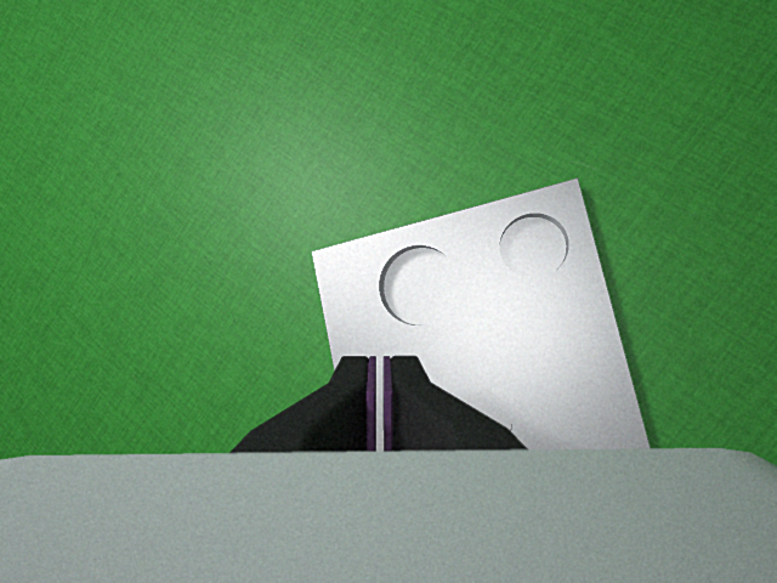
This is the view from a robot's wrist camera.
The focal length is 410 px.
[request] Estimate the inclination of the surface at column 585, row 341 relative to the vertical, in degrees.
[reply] roughly 90°
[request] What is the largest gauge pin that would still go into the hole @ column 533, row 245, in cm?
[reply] roughly 2.5 centimetres
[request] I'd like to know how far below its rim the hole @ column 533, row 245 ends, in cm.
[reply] roughly 0.7 centimetres
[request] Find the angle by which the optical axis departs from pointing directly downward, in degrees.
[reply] roughly 16°
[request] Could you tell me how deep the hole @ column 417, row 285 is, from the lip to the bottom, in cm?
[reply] roughly 0.8 centimetres
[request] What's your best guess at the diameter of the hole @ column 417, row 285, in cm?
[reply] roughly 3.3 centimetres
